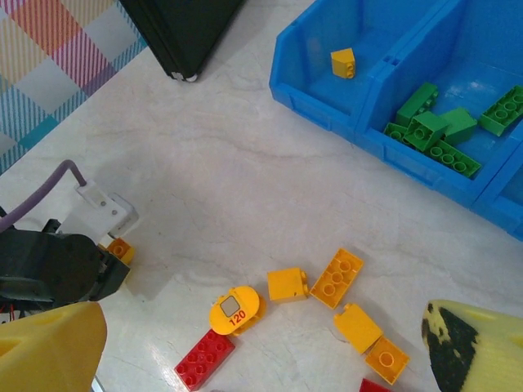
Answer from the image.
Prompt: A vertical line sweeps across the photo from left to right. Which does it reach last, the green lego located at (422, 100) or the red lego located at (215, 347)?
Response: the green lego

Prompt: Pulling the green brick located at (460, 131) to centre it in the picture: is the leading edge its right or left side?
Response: left

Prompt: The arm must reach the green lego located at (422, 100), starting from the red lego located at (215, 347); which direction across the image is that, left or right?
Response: right

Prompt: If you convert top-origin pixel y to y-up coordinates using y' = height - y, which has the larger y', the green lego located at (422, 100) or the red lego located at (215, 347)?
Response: the green lego

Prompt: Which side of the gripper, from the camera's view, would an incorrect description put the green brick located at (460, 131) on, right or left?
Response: left

